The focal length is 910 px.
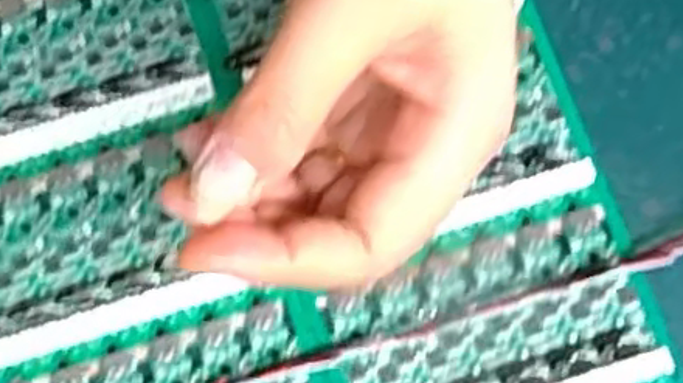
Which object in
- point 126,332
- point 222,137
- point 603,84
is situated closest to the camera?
point 222,137

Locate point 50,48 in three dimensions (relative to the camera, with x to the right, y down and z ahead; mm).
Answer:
(-98, -48, 301)

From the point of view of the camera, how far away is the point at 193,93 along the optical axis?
0.977ft

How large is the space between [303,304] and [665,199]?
0.409ft

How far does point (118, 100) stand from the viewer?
297mm

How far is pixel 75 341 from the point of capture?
27.9 cm

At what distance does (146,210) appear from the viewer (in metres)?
0.29

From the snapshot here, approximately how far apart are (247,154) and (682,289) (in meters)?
0.17

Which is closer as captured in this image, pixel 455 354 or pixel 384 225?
pixel 384 225

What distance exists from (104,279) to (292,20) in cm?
11.8

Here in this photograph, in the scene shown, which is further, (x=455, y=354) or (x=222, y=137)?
(x=455, y=354)

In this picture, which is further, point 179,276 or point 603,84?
point 603,84

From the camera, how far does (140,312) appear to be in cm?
28.4

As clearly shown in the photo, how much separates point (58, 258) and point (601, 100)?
0.612ft

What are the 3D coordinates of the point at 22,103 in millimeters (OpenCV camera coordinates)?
(-107, -30, 296)

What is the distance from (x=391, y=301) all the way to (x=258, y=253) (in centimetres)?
8.6

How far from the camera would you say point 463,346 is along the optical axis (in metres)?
0.29

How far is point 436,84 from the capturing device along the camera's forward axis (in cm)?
22.2

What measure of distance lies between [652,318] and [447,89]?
126 mm

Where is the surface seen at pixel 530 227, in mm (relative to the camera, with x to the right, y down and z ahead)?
(60, 12, 302)

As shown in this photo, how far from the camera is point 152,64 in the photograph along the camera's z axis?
30.2cm

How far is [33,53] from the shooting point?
11.82 inches

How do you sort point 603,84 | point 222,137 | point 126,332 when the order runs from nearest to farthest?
point 222,137, point 126,332, point 603,84
